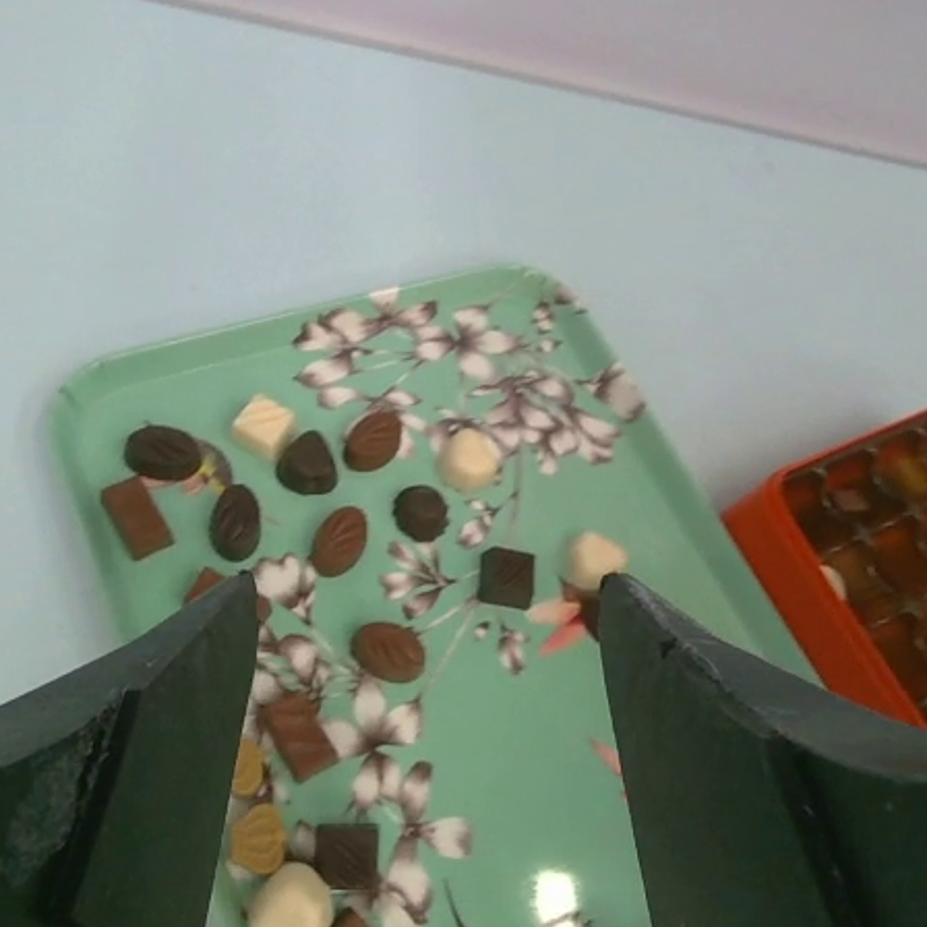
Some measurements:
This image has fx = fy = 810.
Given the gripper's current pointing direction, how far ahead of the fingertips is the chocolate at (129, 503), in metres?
For the fingertips to be even with the chocolate at (129, 503), the arm must advance 0.151 metres.
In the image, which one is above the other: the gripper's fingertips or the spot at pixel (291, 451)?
The spot at pixel (291, 451) appears above the gripper's fingertips in the image.
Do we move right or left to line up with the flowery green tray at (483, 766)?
To reach the flowery green tray at (483, 766), the hand has to go right.
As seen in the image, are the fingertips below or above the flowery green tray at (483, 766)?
The fingertips appear above the flowery green tray at (483, 766) in the image.
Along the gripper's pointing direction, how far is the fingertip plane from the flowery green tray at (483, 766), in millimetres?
Moving straight along its axis, the tool tip reaches the level of the flowery green tray at (483, 766) after 57 millimetres.
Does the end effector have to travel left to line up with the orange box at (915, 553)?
no
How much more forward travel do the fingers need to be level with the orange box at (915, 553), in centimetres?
The orange box at (915, 553) lies ahead of the gripper tips, along the gripper axis, by 17.1 centimetres.
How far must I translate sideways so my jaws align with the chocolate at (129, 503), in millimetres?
For the fingers to line up with the chocolate at (129, 503), the hand should shift 138 millimetres to the left.
